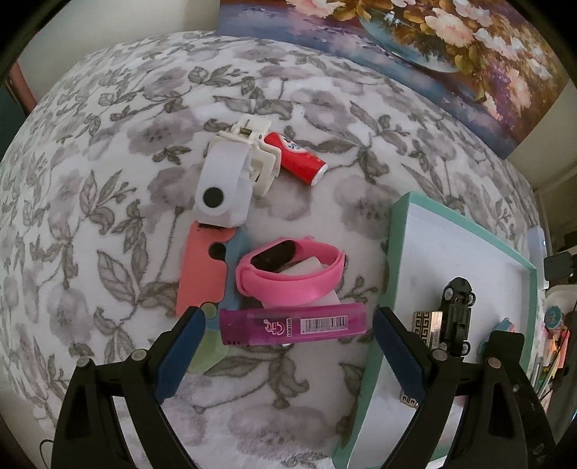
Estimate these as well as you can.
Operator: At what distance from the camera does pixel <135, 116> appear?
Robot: about 17 cm
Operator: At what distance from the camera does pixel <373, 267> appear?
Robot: about 16 cm
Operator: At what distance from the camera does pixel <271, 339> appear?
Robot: about 11 cm
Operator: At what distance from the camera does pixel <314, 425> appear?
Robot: about 13 cm
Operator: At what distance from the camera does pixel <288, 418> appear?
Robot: about 13 cm
